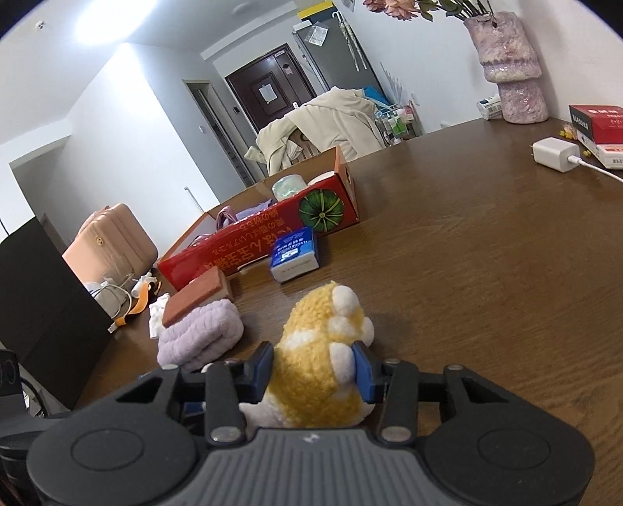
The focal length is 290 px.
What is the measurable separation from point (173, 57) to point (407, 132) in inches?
123.64

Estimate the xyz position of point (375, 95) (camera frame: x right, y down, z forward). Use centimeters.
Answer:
(58.8, -175.1, 228.3)

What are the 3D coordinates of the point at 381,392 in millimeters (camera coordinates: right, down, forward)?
(22, 37, 89)

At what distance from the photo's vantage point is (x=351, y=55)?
2.215m

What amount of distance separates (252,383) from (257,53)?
5.012 meters

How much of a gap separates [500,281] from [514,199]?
129 mm

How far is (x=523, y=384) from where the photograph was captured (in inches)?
4.74

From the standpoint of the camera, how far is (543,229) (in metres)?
0.193

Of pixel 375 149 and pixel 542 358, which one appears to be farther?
pixel 375 149

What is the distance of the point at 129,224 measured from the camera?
2.297 feet

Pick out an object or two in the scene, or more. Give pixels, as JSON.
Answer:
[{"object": "black bag", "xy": [43, 308]}]

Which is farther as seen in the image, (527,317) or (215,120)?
(215,120)

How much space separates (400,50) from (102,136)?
3123 millimetres

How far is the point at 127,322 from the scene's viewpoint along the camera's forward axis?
1.709 ft

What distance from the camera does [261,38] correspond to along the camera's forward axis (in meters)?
3.273

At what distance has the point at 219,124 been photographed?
3380mm

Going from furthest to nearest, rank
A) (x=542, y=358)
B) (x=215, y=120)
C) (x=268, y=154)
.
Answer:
1. (x=215, y=120)
2. (x=268, y=154)
3. (x=542, y=358)

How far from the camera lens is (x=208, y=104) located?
3.308m
